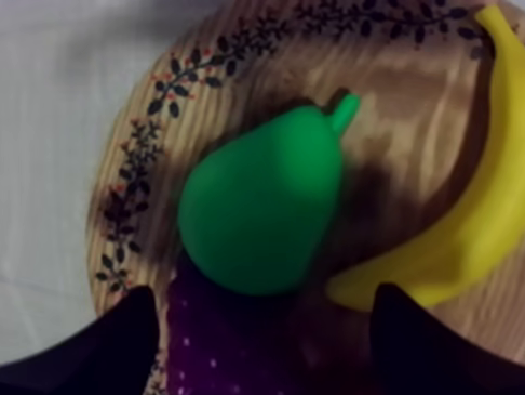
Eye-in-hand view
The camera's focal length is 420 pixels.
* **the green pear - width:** 0.059 meters
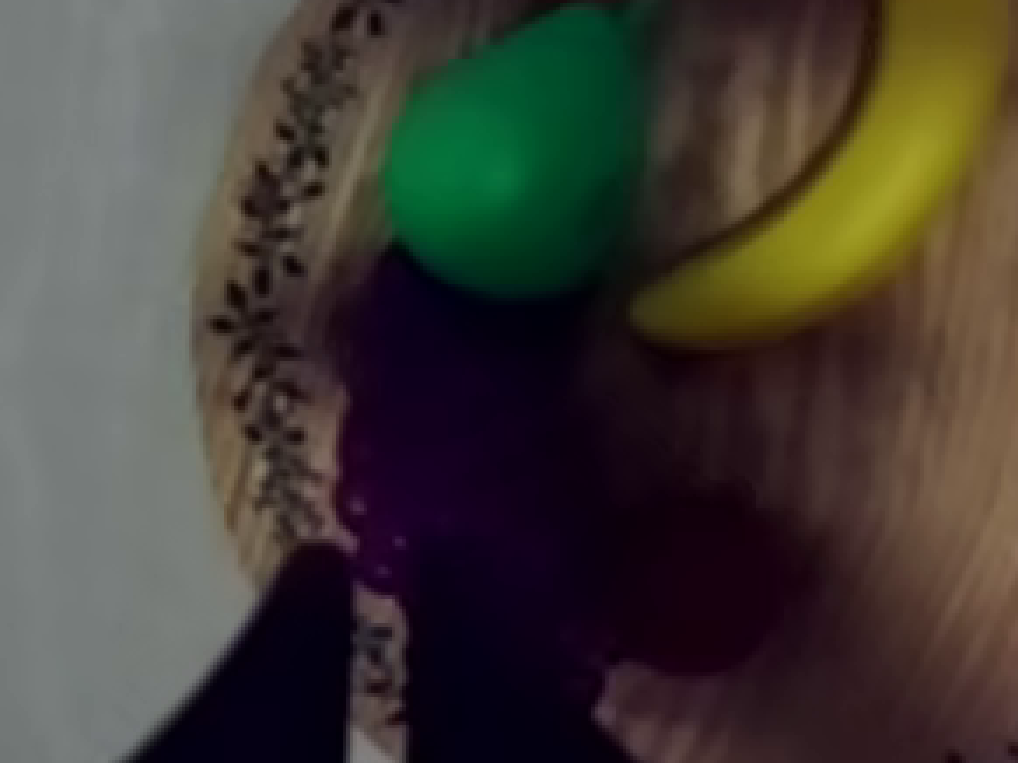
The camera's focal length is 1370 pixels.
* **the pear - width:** 0.065 meters
